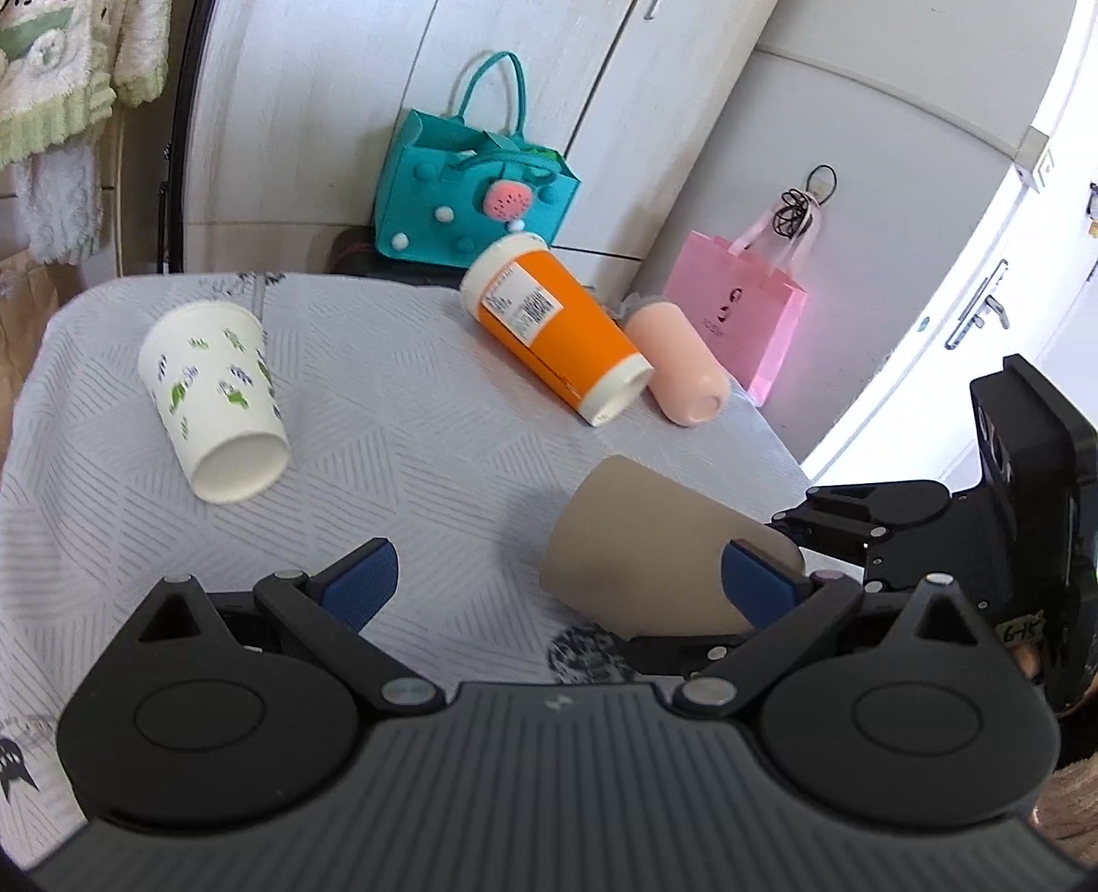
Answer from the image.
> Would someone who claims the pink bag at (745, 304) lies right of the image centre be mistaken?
no
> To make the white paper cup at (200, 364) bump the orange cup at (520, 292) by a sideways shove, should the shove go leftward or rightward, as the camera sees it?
rightward
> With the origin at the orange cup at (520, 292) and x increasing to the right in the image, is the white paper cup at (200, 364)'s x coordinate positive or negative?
negative
